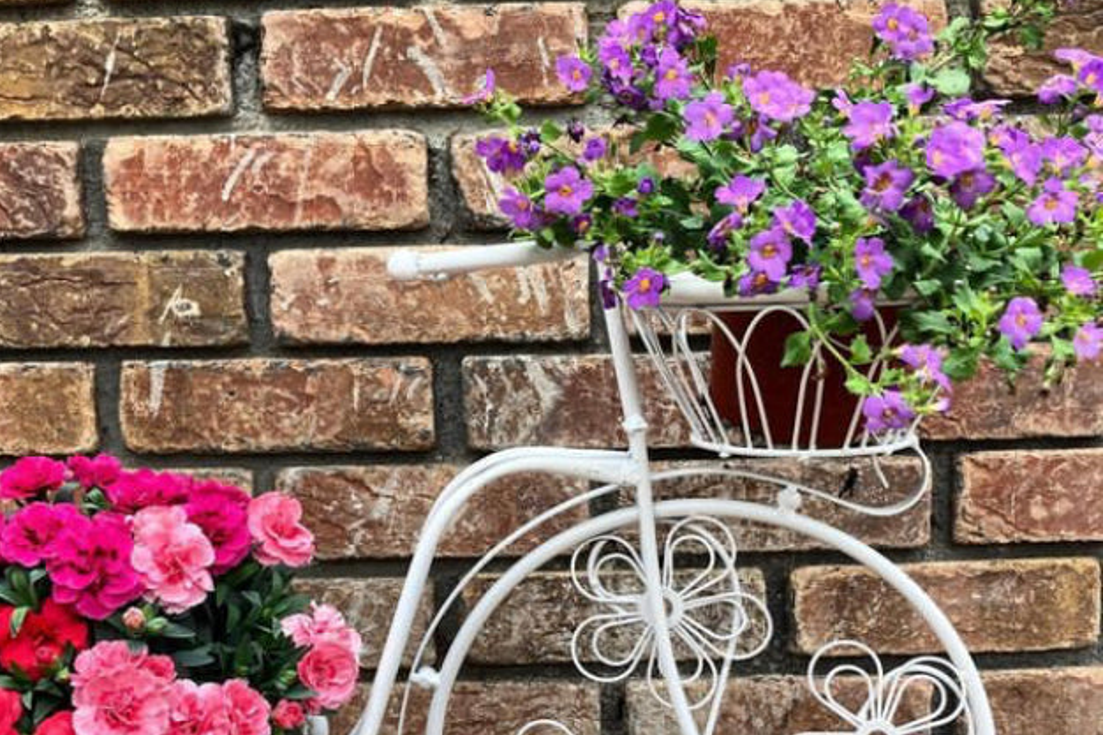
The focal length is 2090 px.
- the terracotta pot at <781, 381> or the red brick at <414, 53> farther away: red brick
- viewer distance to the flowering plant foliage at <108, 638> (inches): 43
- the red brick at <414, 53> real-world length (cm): 19
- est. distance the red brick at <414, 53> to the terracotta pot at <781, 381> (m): 0.34
